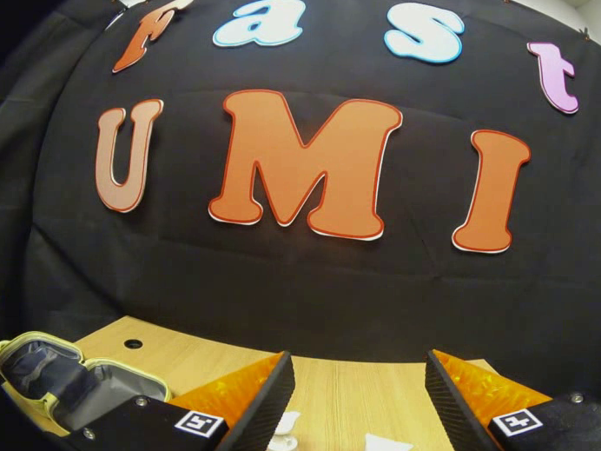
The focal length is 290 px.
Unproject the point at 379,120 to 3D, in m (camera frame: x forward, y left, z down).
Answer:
(0.493, -0.145, -0.234)

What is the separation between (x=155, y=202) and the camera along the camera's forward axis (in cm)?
63.7

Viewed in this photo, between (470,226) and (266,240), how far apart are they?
1.418 feet

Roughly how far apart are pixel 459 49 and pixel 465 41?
3.8 cm

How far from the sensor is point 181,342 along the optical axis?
68.8cm

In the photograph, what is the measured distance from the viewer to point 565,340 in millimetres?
471

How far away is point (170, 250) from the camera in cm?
65.6

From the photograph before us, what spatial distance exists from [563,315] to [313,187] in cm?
76.9

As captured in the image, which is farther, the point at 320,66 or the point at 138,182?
the point at 138,182

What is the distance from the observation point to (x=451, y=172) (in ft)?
1.597

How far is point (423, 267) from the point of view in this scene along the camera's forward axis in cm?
53.5

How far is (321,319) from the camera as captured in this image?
61.0cm

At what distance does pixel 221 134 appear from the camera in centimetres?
56.9

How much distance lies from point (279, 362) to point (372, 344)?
0.558 metres

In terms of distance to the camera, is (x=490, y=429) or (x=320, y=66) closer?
(x=490, y=429)

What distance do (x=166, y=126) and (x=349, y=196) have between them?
1.593ft

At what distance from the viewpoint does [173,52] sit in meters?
0.565

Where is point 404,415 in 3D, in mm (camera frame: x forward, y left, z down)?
(388, -175, 413)

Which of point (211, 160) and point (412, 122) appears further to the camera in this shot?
point (211, 160)

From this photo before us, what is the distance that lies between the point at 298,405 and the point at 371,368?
0.226 metres

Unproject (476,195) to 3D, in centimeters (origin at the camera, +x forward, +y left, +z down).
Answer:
(48.3, -35.3, -7.2)
